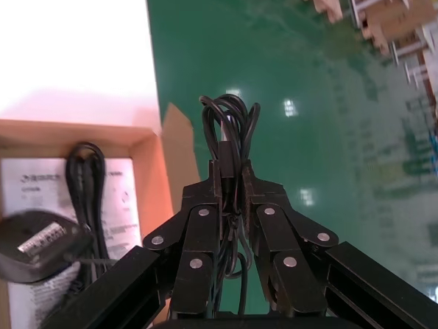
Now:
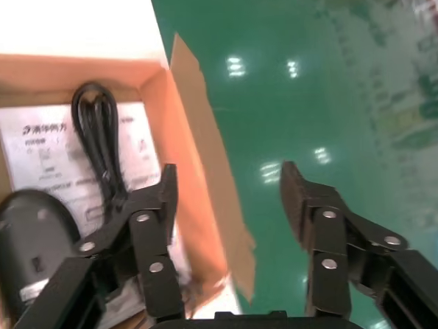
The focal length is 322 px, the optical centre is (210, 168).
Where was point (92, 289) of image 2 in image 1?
on the gripper
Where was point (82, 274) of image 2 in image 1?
on the gripper
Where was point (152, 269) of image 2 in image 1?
on the gripper
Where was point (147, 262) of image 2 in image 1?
on the gripper
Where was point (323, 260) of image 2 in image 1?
on the gripper
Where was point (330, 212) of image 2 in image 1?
on the gripper
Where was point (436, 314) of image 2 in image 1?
on the gripper
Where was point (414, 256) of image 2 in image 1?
on the gripper
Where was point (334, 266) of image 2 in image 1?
on the gripper
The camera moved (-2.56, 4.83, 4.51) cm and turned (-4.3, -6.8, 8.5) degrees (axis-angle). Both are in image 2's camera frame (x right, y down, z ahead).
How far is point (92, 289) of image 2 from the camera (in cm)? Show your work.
In image 1: it moves with the camera, so can't triangulate
Depth by eye ≈ 9.2 cm
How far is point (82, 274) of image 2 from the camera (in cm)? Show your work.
In image 1: it moves with the camera, so can't triangulate
Depth by eye ≈ 8.8 cm
